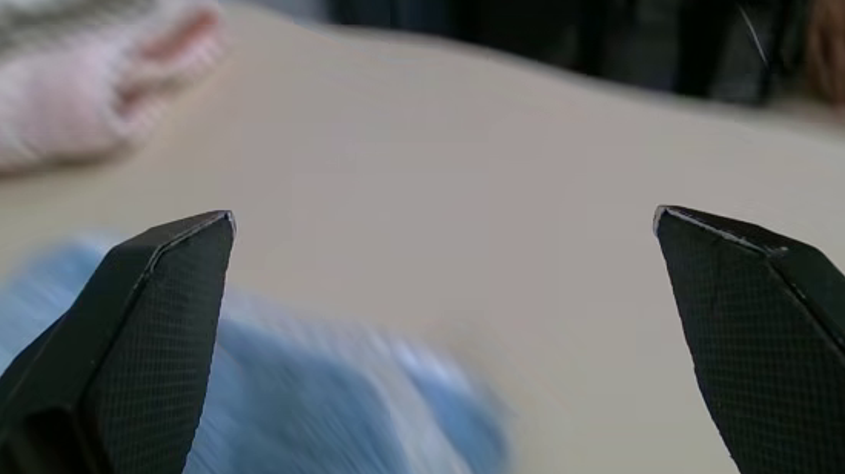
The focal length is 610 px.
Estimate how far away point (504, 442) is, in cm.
14.2
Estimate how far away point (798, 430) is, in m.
0.068
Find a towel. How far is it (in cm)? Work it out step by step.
Pixel: (80, 95)
Endpoints: (41, 42), (87, 159)
Span in pixels = sqrt((87 - 41)**2 + (159 - 42)**2) = 126 px
True span ~ 5.9 cm
Distance = focal length * true span / span in pixels = 610 * 5.9 / 126 = 28.6 cm
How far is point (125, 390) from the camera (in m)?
0.064
